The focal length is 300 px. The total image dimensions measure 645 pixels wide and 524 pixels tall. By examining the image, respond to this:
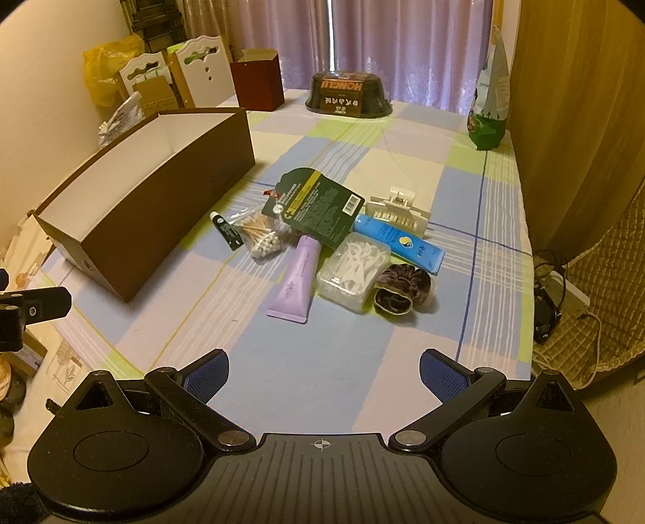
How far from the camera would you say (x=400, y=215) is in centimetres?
37.8

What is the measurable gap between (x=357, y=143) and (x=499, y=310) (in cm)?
40.9

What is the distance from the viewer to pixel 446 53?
42.42 inches

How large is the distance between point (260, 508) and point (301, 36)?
6.118 feet

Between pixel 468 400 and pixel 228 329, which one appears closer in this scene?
pixel 468 400

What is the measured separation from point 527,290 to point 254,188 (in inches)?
17.27

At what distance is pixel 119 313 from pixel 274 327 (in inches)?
8.66

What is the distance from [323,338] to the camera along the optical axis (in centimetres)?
30.7

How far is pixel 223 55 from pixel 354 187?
1289 millimetres

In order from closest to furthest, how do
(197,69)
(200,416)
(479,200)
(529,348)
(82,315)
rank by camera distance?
1. (200,416)
2. (529,348)
3. (82,315)
4. (479,200)
5. (197,69)

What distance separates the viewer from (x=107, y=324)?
1.061 feet

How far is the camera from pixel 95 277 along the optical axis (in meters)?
0.332

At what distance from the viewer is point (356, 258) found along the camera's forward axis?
33.7 centimetres

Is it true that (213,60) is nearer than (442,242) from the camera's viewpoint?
No

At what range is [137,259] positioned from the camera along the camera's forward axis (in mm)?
338

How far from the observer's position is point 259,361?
0.294 metres

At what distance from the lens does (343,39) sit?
1.230 metres

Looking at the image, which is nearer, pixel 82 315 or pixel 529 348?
pixel 529 348

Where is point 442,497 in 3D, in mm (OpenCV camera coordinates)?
(21, 38, 38)

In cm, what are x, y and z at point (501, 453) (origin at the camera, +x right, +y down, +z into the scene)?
(3.7, 3.6, 4.5)

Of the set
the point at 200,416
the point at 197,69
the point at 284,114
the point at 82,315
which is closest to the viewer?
the point at 200,416

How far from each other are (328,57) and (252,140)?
1.196m

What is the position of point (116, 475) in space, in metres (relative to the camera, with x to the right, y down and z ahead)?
(-0.038, 0.037, 0.037)
